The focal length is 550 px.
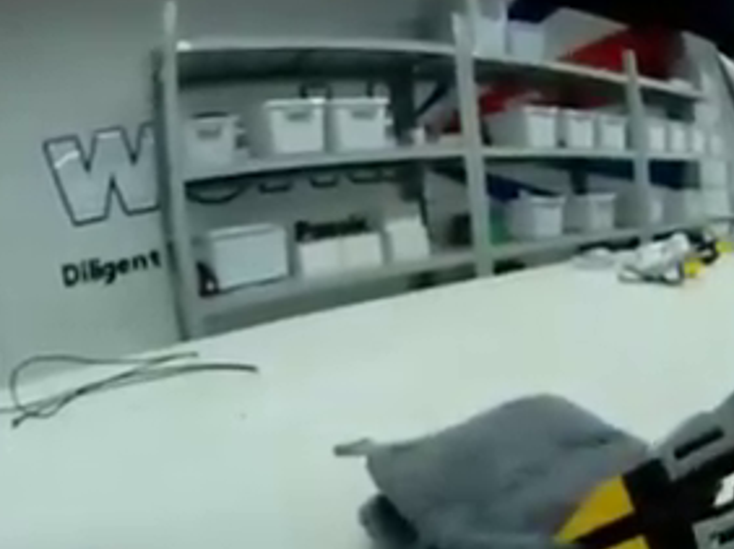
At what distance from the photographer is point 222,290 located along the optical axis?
2.54 metres

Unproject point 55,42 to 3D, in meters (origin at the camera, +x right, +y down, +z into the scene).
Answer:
(-1.679, -1.251, 2.413)

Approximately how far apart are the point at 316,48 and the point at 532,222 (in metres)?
1.67

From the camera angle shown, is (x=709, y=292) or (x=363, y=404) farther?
(x=709, y=292)

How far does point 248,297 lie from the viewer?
2.44 metres

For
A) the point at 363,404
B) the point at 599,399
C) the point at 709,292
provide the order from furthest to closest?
the point at 709,292 > the point at 363,404 > the point at 599,399

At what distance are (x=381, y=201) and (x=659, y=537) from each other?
10.397ft

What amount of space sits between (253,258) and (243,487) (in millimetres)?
2209

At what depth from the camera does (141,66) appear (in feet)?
8.71

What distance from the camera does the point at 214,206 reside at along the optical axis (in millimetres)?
2875

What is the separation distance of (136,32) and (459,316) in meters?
2.55

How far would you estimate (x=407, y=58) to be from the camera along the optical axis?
113.79 inches

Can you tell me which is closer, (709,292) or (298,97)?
(709,292)

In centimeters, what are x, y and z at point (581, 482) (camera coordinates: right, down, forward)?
(12.8, 12.5, 30.0)

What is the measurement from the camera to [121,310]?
104.11 inches

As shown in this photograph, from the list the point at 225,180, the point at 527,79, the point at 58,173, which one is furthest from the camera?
the point at 527,79

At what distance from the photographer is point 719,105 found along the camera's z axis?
4482 mm

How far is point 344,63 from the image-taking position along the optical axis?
2.86 m

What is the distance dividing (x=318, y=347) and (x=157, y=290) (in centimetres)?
203.2

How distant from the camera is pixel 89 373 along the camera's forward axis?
1.00 metres

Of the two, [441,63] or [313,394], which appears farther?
[441,63]

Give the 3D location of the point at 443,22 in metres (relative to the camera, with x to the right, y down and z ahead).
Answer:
(0.422, -1.584, 3.180)

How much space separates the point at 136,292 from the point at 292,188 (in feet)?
3.36
